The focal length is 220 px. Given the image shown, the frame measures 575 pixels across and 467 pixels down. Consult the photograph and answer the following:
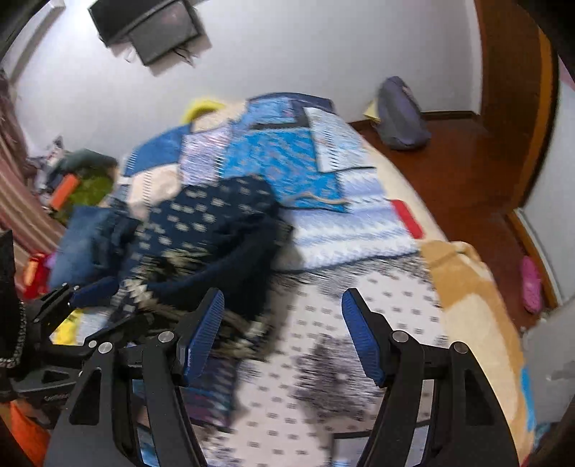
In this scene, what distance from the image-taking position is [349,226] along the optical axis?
0.323 metres

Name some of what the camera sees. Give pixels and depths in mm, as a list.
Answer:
- grey backpack (402, 115): 991 mm
- wooden floor (467, 172): 877 mm
- patchwork quilt (287, 158): 455 mm

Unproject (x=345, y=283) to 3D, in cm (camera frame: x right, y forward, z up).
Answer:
(7.4, 24.6, -5.3)

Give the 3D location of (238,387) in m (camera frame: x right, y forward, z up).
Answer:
(-0.045, 0.187, -0.154)

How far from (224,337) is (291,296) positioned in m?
0.092

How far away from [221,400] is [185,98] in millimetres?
1481

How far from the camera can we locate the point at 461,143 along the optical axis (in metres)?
1.011

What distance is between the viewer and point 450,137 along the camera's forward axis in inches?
42.01

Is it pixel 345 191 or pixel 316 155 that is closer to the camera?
pixel 345 191

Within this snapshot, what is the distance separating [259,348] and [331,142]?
1.413ft

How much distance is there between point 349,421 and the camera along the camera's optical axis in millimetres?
144

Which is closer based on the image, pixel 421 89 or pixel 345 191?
pixel 345 191

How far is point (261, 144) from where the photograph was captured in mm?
468

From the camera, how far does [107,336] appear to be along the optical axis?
10.4 cm

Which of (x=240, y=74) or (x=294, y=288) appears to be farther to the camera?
(x=240, y=74)

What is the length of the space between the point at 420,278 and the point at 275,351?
187 millimetres

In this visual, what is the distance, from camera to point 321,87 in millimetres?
1117

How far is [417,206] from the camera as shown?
1.201 feet
